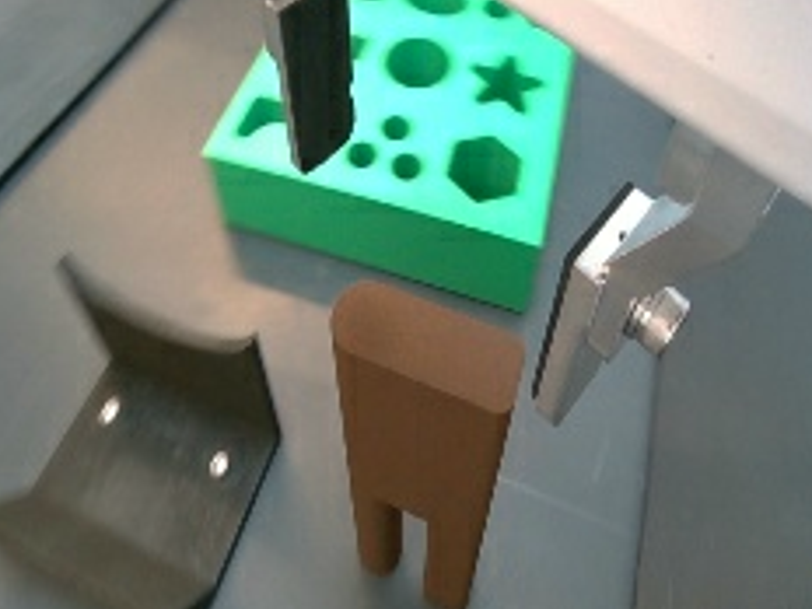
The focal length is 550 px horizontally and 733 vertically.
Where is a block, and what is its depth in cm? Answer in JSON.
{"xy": [428, 393], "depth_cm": 16.9}
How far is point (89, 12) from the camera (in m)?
0.490
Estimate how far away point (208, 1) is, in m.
0.550
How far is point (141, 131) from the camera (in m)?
0.458
